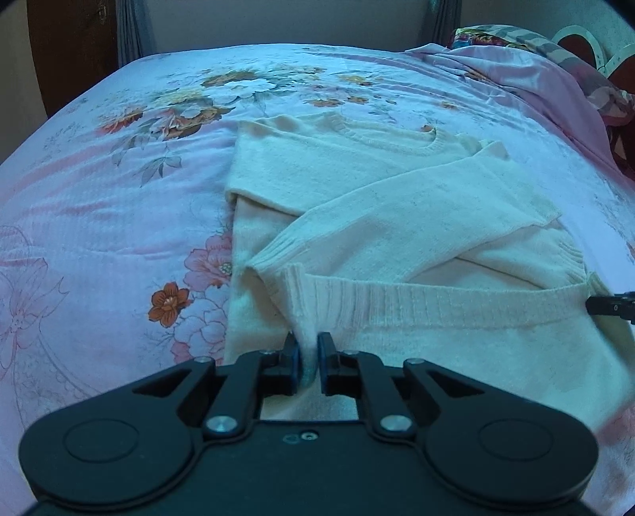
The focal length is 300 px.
Taking the point at <332, 352> as the reference, the point at <315, 144> is farther away by 194 mm.
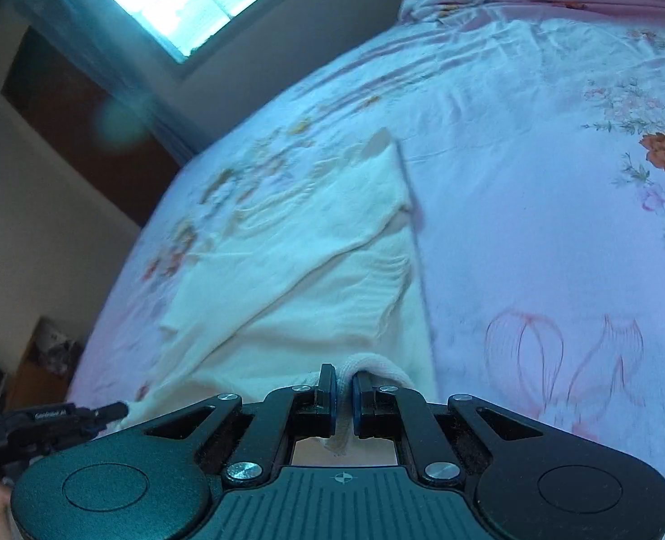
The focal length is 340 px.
Taking the point at <102, 419> as the reference, the point at <230, 89> is farther away by 1557 mm.
